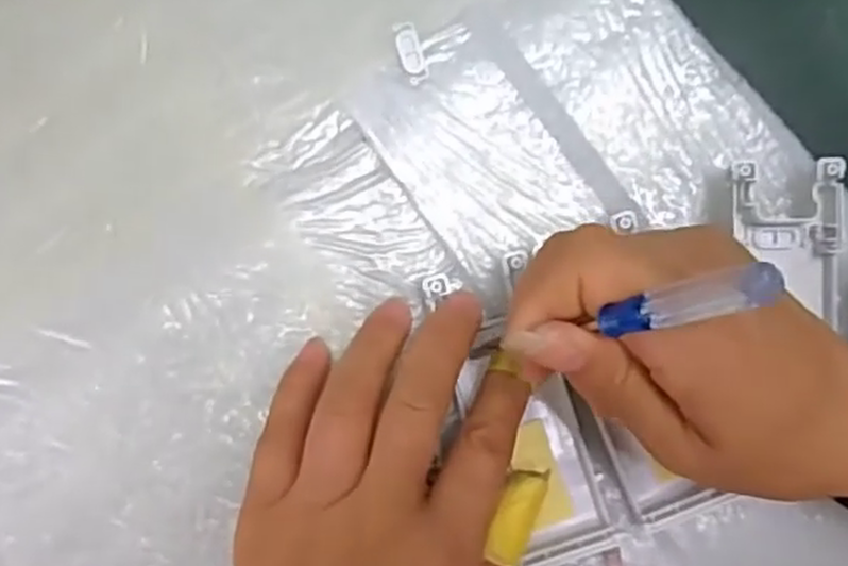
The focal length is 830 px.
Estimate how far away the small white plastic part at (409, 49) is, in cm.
30.2
